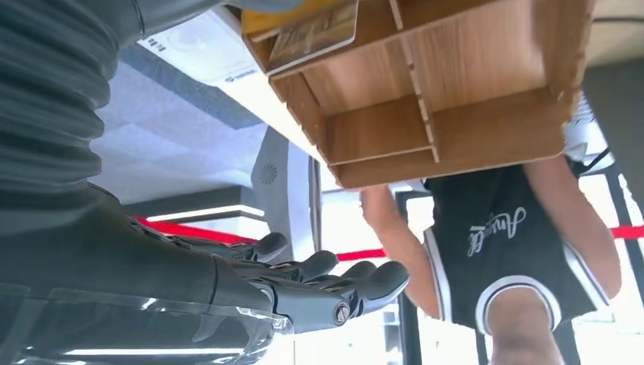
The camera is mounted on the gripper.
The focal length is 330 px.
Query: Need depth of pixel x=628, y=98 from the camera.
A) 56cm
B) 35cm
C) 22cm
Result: A) 56cm
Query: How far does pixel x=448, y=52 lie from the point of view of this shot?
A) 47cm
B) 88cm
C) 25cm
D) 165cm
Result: C) 25cm
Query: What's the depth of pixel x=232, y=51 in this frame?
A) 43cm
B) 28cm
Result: B) 28cm
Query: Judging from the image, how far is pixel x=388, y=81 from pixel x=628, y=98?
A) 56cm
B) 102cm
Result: A) 56cm
